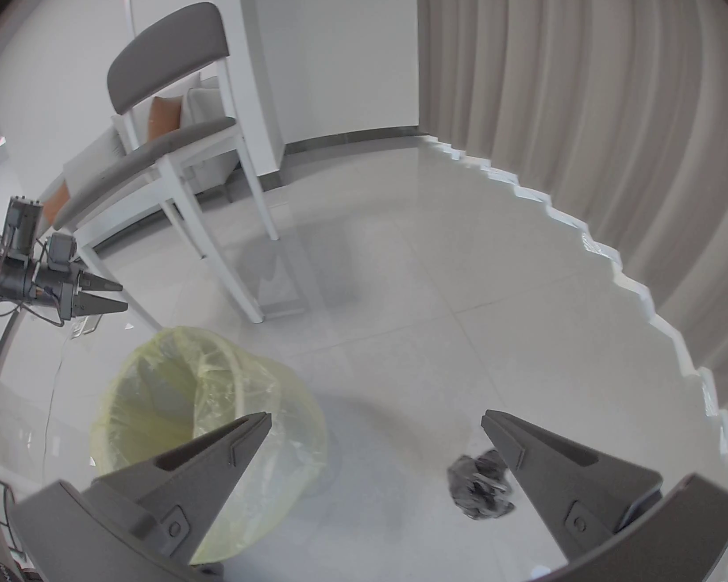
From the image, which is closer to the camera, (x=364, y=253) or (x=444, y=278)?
(x=444, y=278)

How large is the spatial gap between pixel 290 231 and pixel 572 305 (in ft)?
3.074

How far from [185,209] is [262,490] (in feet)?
1.335

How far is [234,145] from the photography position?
534 millimetres

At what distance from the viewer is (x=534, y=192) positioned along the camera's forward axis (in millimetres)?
872

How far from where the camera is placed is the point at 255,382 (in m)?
0.201

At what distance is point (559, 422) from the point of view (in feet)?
1.003

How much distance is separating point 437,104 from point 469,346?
180.5cm

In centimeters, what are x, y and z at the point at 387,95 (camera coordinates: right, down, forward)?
(16.6, -153.9, 148.3)

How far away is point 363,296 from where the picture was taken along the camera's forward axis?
0.569 m

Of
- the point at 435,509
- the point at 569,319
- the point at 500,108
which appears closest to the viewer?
the point at 435,509

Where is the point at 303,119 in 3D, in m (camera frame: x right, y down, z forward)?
(-0.472, -1.315, 1.502)

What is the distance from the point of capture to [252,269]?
2.295ft

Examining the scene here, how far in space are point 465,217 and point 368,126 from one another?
1.427 metres

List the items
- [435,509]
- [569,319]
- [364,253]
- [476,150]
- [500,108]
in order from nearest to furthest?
[435,509] → [569,319] → [364,253] → [500,108] → [476,150]

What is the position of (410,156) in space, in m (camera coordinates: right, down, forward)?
(0.288, -0.864, 1.341)

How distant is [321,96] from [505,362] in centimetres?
198.3

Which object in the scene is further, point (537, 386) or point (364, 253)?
point (364, 253)

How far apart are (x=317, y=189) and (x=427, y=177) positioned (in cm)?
55.3

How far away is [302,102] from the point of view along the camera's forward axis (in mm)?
1407

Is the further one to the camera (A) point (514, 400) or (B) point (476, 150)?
(B) point (476, 150)

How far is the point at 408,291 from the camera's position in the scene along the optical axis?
1.857 feet

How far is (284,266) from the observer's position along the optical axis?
2.260ft
